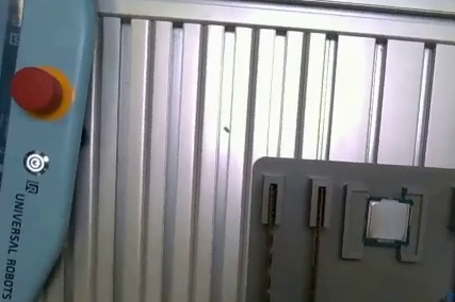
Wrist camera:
the spot where the ram at (x=312, y=263) is: what camera-relative move (left/right, up/down, forward/back) gets the pale blue control tablet at (x=2, y=132) there? Answer: 22.2 cm right, 9.7 cm down and 4.2 cm forward
The processor chip stays where it is. Does the pale blue control tablet need to be moved left or right to reach it? Answer: Right
In the image, should the processor chip move up or down to reach the pale blue control tablet? Answer: Up
